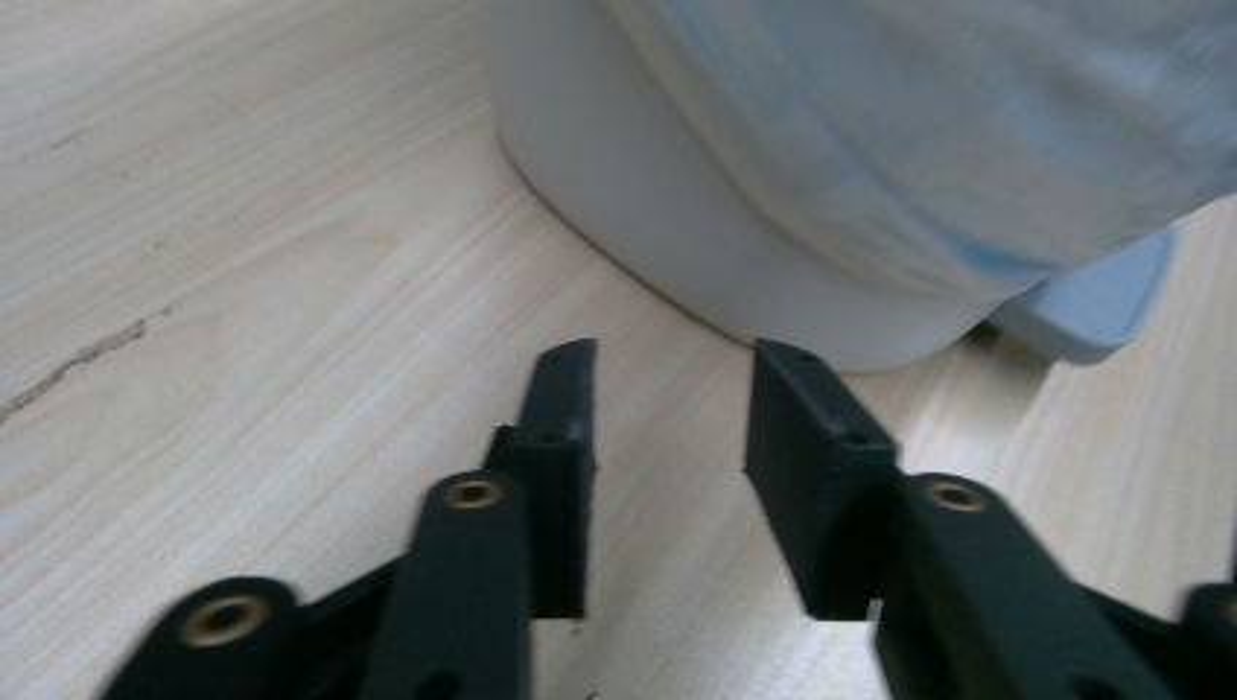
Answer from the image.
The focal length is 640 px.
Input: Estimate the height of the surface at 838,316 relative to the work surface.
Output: 2.6 cm
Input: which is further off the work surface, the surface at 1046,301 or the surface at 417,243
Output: The surface at 1046,301
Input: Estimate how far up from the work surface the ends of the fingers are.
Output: 5.5 cm
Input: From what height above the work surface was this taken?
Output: 15.4 cm
